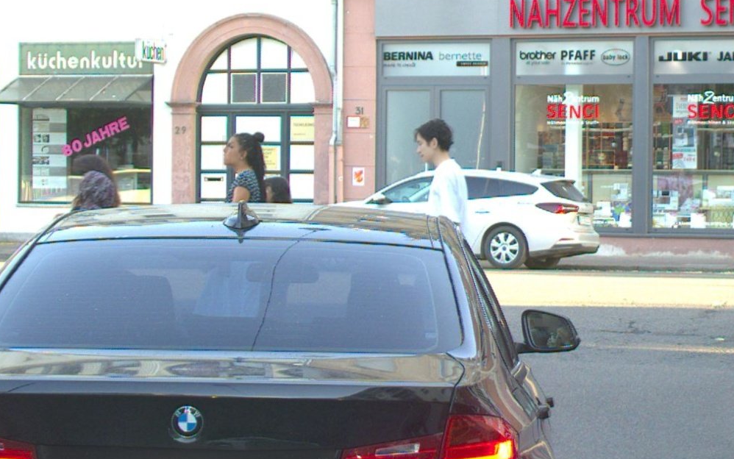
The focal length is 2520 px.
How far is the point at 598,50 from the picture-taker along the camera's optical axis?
41005mm

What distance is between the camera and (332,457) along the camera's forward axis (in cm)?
584

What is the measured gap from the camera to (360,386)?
5.96m

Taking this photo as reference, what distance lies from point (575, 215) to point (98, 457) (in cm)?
3085

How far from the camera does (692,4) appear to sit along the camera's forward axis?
131 ft

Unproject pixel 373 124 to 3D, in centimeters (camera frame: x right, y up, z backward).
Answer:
(11, 176, -4255)

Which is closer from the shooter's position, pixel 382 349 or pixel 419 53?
pixel 382 349

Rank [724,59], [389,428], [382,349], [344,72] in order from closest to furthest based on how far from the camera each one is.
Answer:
[389,428], [382,349], [724,59], [344,72]

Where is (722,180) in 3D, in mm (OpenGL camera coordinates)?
(5872, 807, -41393)

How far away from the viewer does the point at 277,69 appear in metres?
43.6

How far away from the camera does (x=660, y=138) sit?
133 feet

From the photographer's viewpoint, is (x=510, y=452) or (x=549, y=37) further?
(x=549, y=37)

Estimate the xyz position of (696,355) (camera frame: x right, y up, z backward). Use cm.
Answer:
(267, -102, -2036)

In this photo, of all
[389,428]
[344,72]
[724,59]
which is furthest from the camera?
[344,72]

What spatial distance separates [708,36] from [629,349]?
20016mm

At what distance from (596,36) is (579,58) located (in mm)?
478

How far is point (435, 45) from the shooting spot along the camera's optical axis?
42.3 meters

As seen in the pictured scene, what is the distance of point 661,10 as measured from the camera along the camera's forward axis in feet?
132

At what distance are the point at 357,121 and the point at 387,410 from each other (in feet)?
120

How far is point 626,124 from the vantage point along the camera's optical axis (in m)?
44.0

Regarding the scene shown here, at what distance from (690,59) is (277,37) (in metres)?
7.32

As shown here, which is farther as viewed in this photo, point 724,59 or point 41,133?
point 41,133

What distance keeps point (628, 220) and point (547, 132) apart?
2.49 m
